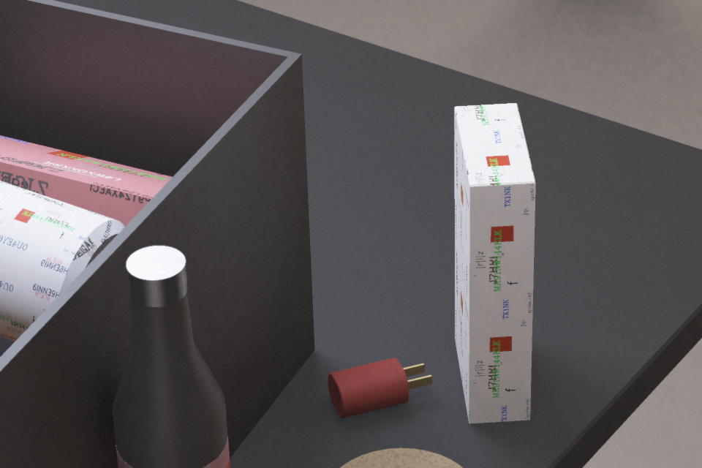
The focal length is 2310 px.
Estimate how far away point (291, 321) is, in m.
1.44
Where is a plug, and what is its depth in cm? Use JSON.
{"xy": [374, 386], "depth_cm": 142.1}
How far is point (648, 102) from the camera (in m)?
3.50
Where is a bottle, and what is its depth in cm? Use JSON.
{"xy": [166, 375], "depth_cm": 119.1}
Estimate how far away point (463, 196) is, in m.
1.37
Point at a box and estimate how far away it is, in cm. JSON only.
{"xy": [493, 262], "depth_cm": 135.4}
